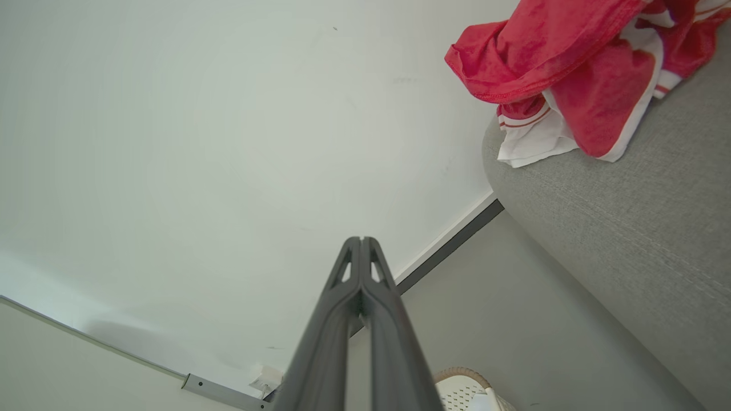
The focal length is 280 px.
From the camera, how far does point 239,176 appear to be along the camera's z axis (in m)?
0.669

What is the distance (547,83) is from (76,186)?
3.135 feet

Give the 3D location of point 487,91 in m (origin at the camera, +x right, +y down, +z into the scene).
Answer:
(0.114, -0.127, 0.256)

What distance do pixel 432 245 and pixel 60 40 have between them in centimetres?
94.0

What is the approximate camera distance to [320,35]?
1.754 ft

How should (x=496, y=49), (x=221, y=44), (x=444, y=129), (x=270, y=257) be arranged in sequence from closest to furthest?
(x=496, y=49) < (x=221, y=44) < (x=444, y=129) < (x=270, y=257)

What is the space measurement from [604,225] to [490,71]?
0.552ft

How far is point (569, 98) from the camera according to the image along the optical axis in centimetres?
21.0

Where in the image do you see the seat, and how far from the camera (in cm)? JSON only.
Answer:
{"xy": [628, 228], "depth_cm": 19.8}

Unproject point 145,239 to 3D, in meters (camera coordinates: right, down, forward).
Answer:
(-0.593, 0.032, 0.743)

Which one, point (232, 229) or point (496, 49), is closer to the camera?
point (496, 49)

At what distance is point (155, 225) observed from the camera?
0.724 metres

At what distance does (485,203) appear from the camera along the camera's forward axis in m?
0.727

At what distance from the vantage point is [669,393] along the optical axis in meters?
0.334

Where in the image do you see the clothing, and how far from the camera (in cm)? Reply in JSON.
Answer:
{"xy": [571, 75], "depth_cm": 19.9}

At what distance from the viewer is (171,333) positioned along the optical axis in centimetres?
93.4

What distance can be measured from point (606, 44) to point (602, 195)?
0.360 ft

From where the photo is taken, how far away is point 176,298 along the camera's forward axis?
0.854m

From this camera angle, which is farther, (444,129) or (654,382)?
(444,129)
